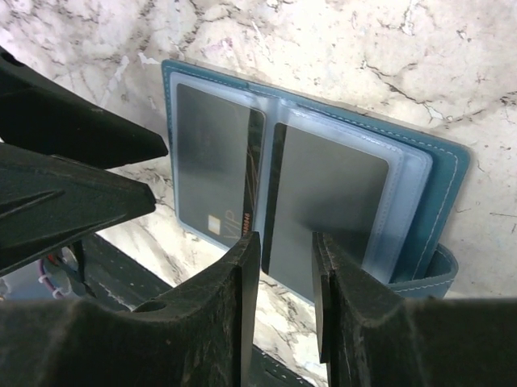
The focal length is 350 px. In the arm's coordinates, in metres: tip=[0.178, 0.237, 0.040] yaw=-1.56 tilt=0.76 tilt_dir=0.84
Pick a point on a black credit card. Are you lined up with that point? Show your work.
Black credit card: at (220, 126)
Going straight down, the gripper lands at: (309, 223)
Error right in the picture ~ -0.052 m
Error up in the picture ~ 0.040 m
Picture right, in the arm's axes = (cos(yaw), sin(yaw)) = (cos(-1.56), sin(-1.56)) = (0.011, -1.000)
Picture up, in the arm's axes = (-sin(yaw), cos(yaw)) = (1.000, 0.011)
Move = error right * picture right + error up * picture up = -0.052 * (0.011, -1.000) + 0.040 * (1.000, 0.011) = (0.039, 0.052) m
Goal = tip + move = (0.178, 0.237) + (0.039, 0.052) = (0.217, 0.289) m
Length of the move = sqrt(0.039**2 + 0.052**2) = 0.065 m
Lined up (within 0.02 m)? 0.065 >= 0.02, so no
